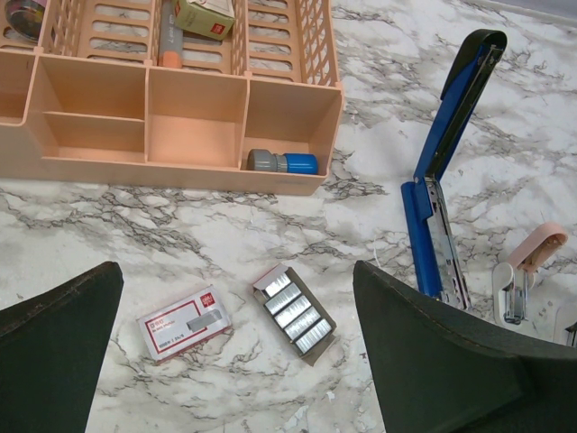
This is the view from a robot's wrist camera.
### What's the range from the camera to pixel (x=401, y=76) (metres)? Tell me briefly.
From the lens, pixel (x=401, y=76) is about 0.494 m away.

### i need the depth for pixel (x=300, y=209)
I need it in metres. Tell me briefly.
The range from the camera to pixel (x=300, y=209) is 0.390 m.

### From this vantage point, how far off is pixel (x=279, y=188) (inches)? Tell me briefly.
Pixel (x=279, y=188) is at a depth of 14.8 in.

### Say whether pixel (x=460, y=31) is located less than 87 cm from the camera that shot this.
yes

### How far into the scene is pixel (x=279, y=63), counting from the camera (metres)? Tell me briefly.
The range from the camera to pixel (x=279, y=63) is 0.445 m.

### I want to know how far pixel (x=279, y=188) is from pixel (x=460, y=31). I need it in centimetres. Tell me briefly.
A string stretched from pixel (x=279, y=188) to pixel (x=460, y=31) would measure 37.8 cm.

